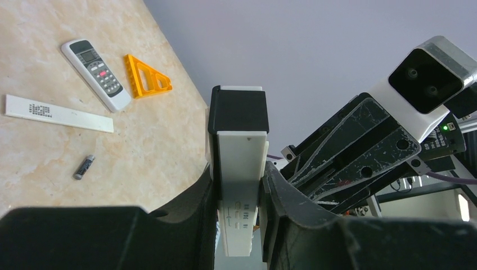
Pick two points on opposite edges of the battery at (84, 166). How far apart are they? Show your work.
Real size ≈ 4.2 cm
Edges: (75, 179), (92, 155)
Size in the image = √((92 − 75)² + (179 − 155)²) = 29 px
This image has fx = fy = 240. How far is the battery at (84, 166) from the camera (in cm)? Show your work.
Distance = focal length × real size / size in the image = 240 × 4.2 / 29 = 34.8 cm
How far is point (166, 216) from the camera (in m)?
0.072
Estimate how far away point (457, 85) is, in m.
0.162
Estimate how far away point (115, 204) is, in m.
0.396
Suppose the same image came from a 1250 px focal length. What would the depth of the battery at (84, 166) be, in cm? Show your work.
Distance = focal length × real size / size in the image = 1250 × 4.2 / 29 = 181.0 cm
